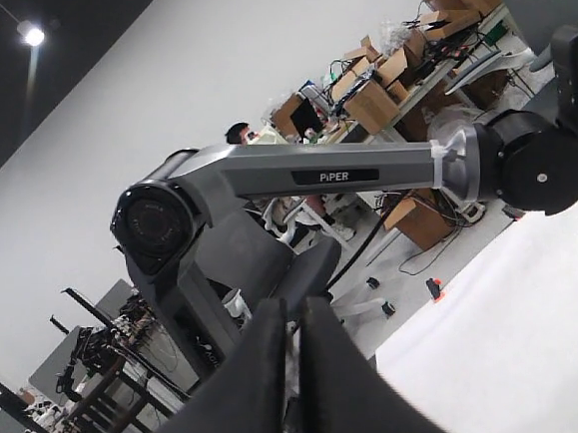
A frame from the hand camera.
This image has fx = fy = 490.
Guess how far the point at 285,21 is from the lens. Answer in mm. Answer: The point at 285,21 sits about 3498 mm away.
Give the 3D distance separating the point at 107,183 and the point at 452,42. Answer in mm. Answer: 2721 mm
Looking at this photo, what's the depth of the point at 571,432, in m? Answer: Around 0.424 m.
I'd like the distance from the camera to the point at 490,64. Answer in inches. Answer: It's roughly 67.3 in from the lens.
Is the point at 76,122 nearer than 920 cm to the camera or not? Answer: yes
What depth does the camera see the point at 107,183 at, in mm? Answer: About 3742 mm from the camera.
